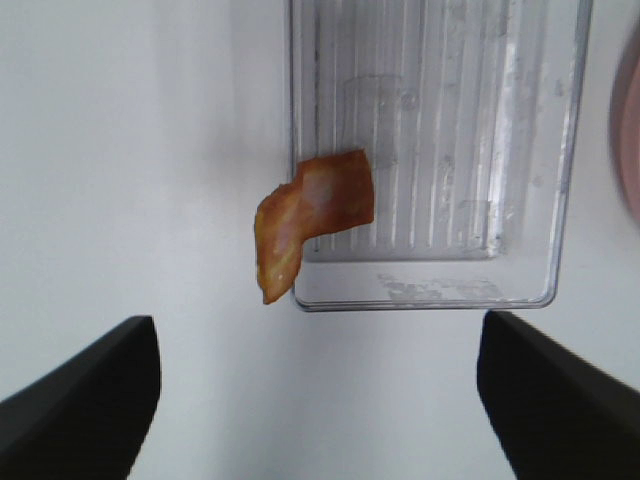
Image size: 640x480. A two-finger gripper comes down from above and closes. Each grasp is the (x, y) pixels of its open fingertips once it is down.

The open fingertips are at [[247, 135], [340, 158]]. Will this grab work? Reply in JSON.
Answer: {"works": false, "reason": "misses"}

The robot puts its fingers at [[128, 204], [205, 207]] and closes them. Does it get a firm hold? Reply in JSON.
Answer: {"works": false, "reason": "misses"}

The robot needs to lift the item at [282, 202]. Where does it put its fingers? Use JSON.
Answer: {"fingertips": [[228, 228], [324, 233]]}

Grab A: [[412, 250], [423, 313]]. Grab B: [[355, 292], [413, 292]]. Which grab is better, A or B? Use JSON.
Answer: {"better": "A", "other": "too_narrow"}

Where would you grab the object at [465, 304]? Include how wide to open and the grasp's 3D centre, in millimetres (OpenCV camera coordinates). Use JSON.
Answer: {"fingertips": [[380, 261], [388, 323]], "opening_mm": 38, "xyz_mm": [37, 42, 279]}

